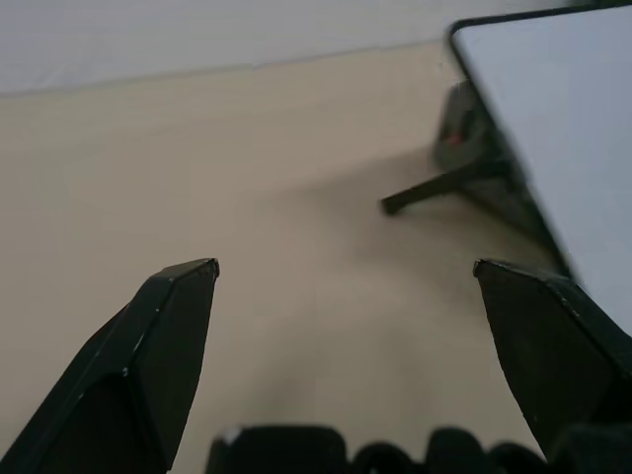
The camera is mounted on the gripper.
Point (515, 17) is at a depth of 21.1 centimeters.
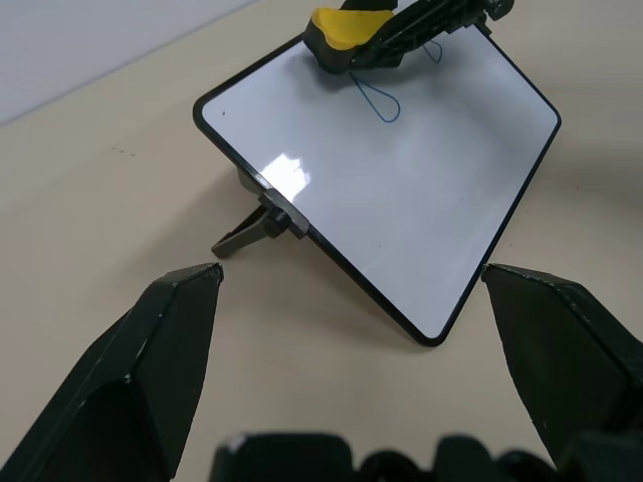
Point (417, 334) is at a depth of 22.6 centimeters.
